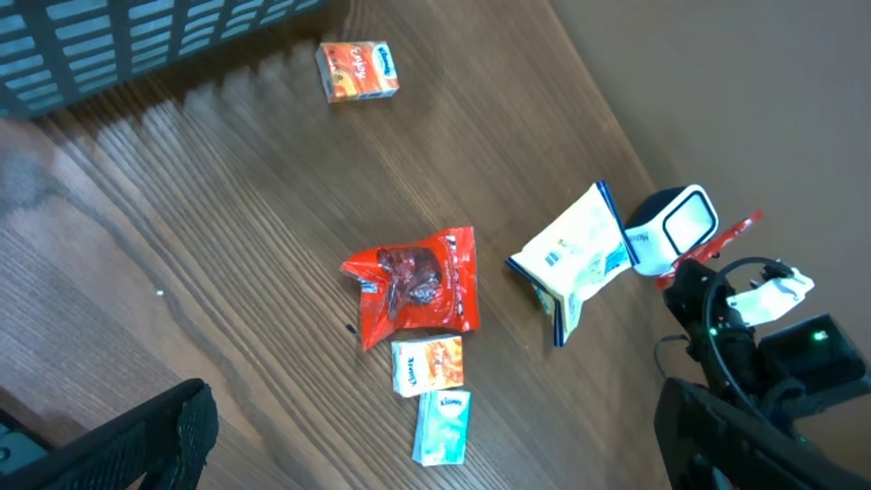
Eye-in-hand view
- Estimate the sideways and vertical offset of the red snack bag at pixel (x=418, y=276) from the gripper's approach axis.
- 1.7 centimeters left, 14.2 centimeters down.
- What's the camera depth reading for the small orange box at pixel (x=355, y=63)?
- About 43.6 centimeters.
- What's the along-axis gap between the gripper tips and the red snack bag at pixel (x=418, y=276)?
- About 29.9 centimeters.
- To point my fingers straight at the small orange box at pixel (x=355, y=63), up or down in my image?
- Up.
